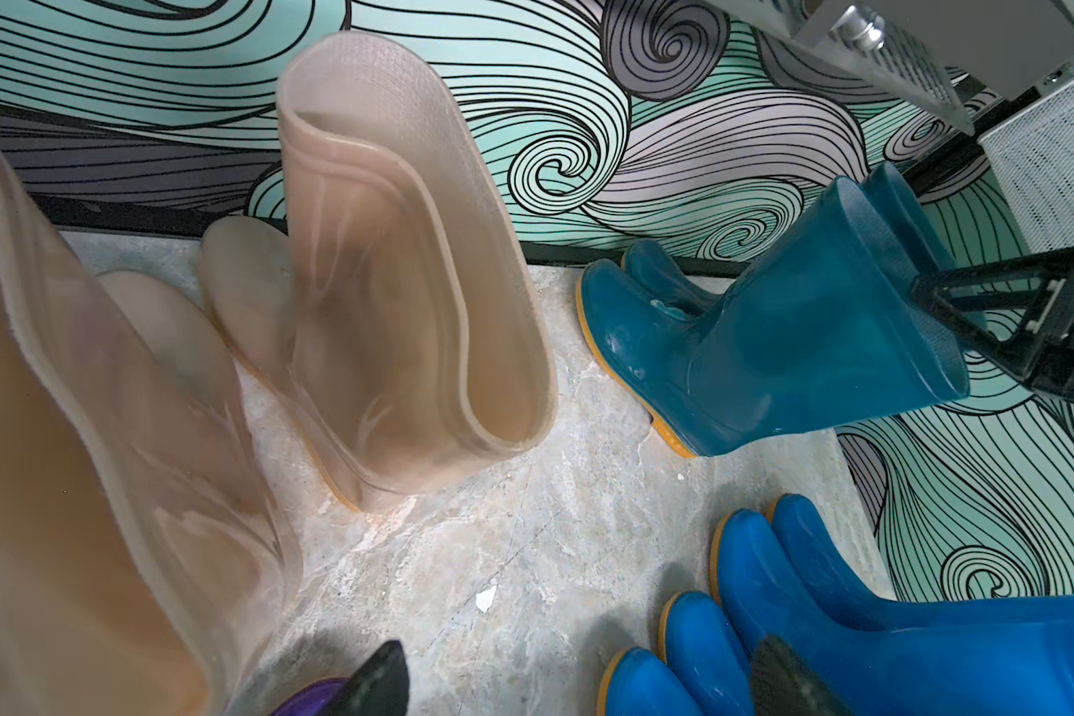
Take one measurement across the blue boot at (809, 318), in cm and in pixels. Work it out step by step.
Physical span ≈ 26.9 cm
Edges: (622, 382), (911, 284)
Span in pixels = sqrt((911 - 622)^2 + (382 - 284)^2) = 305 px
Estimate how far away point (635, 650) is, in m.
0.40
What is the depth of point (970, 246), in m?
0.58
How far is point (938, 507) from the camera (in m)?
0.65
